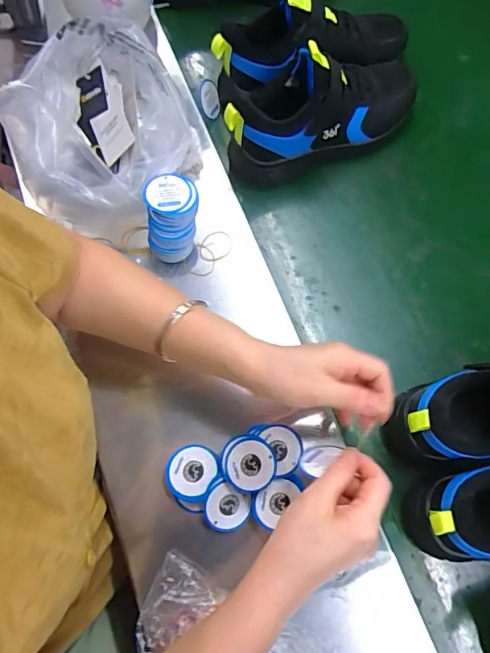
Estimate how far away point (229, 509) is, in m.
0.444
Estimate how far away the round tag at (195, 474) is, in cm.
44.7
